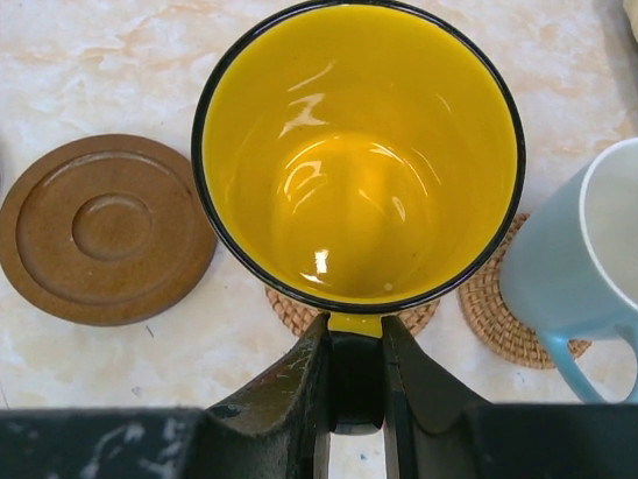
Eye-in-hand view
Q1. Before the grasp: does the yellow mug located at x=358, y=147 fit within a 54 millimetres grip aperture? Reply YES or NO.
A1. NO.

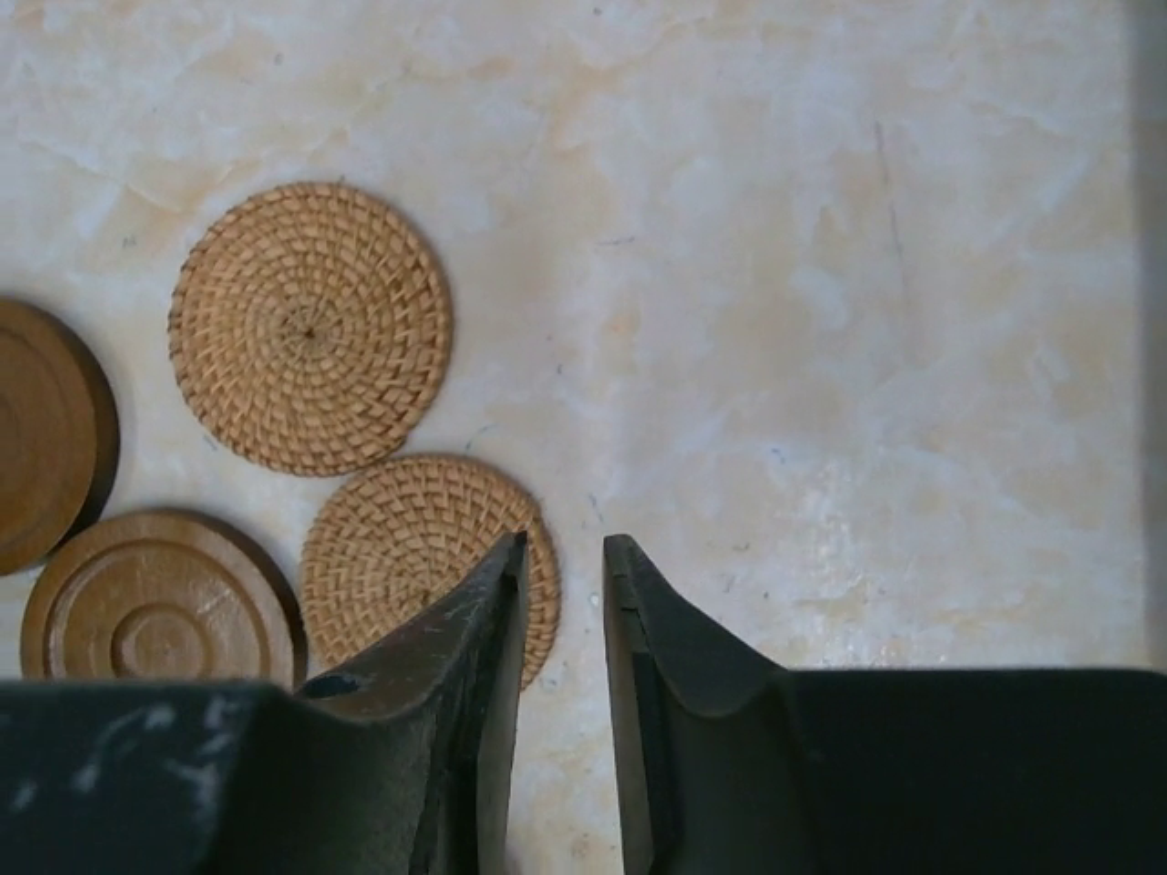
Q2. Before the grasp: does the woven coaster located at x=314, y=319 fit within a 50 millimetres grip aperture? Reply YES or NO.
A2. NO.

